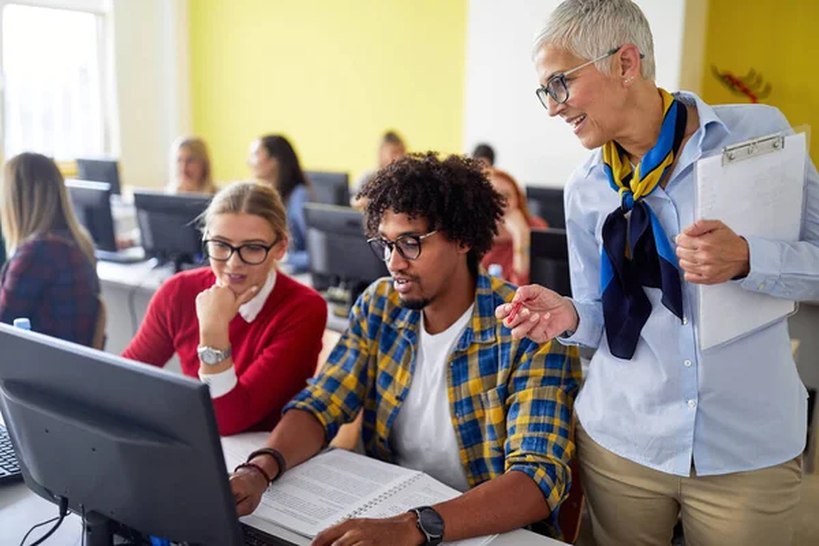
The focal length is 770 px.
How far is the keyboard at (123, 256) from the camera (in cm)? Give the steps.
Edges: (96, 257), (144, 254)
Actual span: about 23.5 cm
Apparent span = sqrt((144 - 96)^2 + (257 - 254)^2) = 48 px
Depth = focal length * actual span / apparent span = 770 * 23.5 / 48 = 377.0 cm
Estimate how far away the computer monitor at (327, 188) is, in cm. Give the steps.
Edges: (307, 186), (349, 186)
Actual span: about 23.7 cm
Apparent span = 349 - 307 = 42 px
Depth = focal length * actual span / apparent span = 770 * 23.7 / 42 = 434.5 cm
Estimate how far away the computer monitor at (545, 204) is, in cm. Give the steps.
Edges: (549, 186), (549, 228)
Actual span: about 20.0 cm
Apparent span = 228 - 186 = 42 px
Depth = focal length * actual span / apparent span = 770 * 20.0 / 42 = 366.7 cm
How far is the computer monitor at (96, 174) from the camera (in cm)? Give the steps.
Edges: (78, 176), (120, 176)
Actual span: about 27.5 cm
Apparent span = 120 - 78 = 42 px
Depth = focal length * actual span / apparent span = 770 * 27.5 / 42 = 504.2 cm
